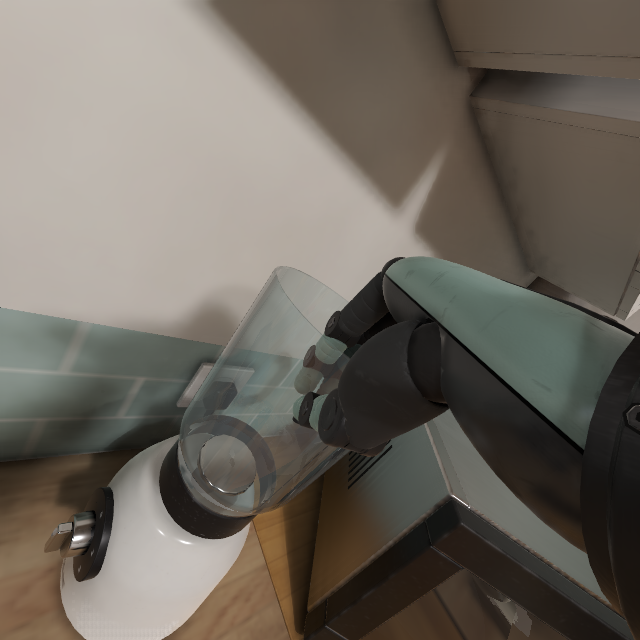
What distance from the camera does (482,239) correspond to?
1.796 feet

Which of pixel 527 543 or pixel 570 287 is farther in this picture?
pixel 570 287

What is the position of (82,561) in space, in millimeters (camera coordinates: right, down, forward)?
(-213, 216, 256)

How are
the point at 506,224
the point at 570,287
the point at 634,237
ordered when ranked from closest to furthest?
1. the point at 634,237
2. the point at 506,224
3. the point at 570,287

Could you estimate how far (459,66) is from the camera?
306 mm

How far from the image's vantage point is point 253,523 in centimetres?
45.3

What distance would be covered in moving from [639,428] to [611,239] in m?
0.526

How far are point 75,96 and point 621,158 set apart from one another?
45.3 centimetres

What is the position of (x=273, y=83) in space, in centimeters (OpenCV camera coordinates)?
(-3.8, -19.5, 23.5)

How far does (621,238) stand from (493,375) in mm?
500

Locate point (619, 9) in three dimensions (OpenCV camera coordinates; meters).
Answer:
(0.186, -0.193, 0.177)

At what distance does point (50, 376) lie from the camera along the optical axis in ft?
0.973

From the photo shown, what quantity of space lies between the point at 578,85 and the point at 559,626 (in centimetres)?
53.7

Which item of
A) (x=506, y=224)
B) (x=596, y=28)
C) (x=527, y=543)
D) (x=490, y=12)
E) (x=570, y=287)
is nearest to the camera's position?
(x=596, y=28)

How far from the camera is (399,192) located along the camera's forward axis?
374mm

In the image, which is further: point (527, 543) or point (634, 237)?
point (634, 237)

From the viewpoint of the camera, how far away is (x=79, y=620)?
0.853 ft

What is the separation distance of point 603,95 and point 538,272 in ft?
1.889

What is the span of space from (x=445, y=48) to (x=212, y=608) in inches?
26.45

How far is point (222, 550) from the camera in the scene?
0.271m

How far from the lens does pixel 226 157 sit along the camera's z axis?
25.2 centimetres

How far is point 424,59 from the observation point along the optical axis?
28.3 cm
